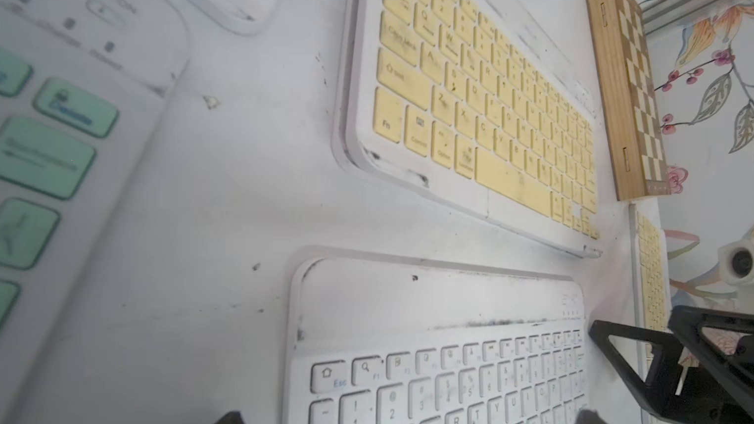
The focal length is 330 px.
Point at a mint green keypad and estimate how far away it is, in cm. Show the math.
Pixel: (34, 156)
Endpoints: (24, 186), (51, 127)
Span in the image = sqrt((51 - 24)^2 + (186 - 127)^2) = 65 px
Physical span: about 1.4 cm
Distance from the camera = focal length * physical span / span in the image = 330 * 1.4 / 65 = 7.1 cm
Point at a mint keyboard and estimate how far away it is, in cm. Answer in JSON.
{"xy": [61, 68], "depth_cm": 8.3}
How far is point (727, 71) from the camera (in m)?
0.513
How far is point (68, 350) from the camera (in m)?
0.080
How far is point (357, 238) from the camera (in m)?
0.138
